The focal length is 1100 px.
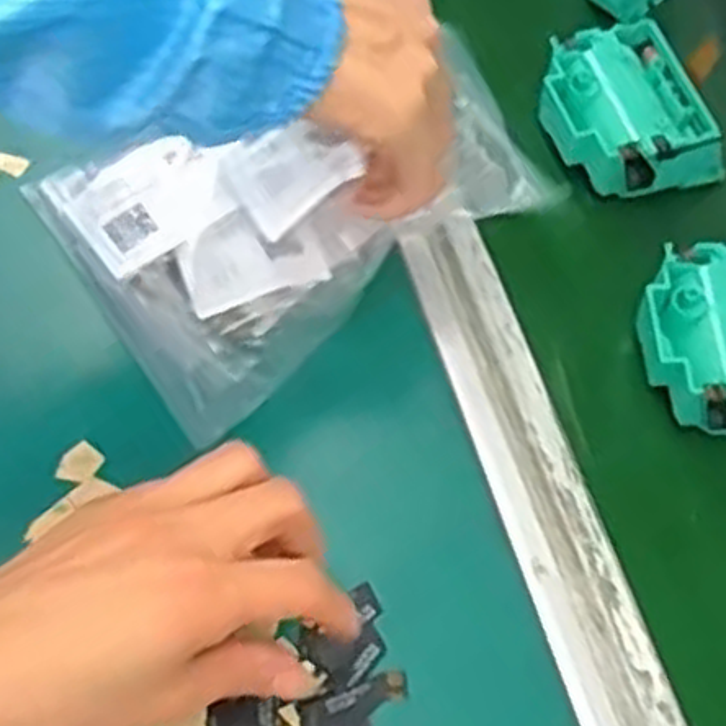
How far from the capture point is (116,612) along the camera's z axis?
31.9cm

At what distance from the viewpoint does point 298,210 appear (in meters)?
0.441

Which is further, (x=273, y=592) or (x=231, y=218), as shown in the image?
(x=231, y=218)

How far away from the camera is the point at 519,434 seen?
0.457m

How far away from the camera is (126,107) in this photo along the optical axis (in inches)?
14.20

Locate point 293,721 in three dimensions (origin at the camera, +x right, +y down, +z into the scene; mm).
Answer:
(-25, 127, 385)

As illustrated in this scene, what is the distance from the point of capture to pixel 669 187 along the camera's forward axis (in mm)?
528

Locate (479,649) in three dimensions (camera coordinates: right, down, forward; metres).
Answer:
(0.044, 0.108, 0.407)

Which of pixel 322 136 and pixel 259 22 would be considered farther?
pixel 322 136

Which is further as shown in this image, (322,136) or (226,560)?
(322,136)

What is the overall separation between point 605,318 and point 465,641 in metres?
0.164

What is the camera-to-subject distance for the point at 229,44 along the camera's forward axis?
348mm

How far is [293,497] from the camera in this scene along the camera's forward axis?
1.199ft

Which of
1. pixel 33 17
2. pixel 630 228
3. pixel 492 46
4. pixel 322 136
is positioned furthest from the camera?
pixel 492 46

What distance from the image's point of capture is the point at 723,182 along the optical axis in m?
0.538

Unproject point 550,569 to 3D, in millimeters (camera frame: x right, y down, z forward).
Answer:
(73, 81, 425)

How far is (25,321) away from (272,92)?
0.624ft

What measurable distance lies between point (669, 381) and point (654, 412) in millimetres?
18

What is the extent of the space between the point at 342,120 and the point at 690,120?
0.641 feet

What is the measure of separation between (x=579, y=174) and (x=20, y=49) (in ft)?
0.937

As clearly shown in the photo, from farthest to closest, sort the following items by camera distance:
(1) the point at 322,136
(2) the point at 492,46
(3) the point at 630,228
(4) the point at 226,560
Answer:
(2) the point at 492,46, (3) the point at 630,228, (1) the point at 322,136, (4) the point at 226,560

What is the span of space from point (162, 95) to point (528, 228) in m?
0.209

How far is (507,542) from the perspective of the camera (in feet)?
1.410
